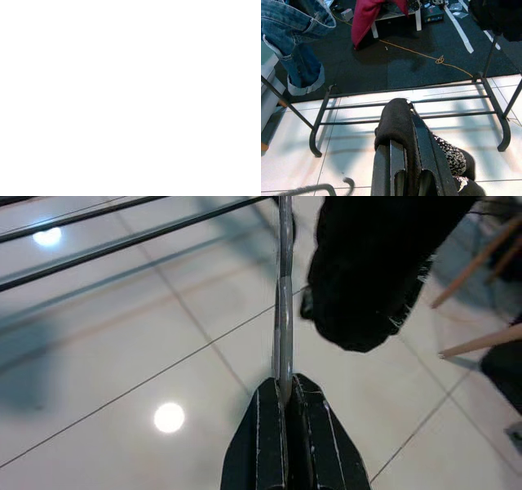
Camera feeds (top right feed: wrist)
The range from the camera to point (471, 84) is 101.0 centimetres.
Measured point to point, point (456, 16) and point (471, 84) are 95.5 centimetres apart.
Seen from the camera, point (456, 16) lies at a depth of 161.9 centimetres.
The segment joining point (349, 107) and point (276, 94) has a length of 38.9 centimetres.
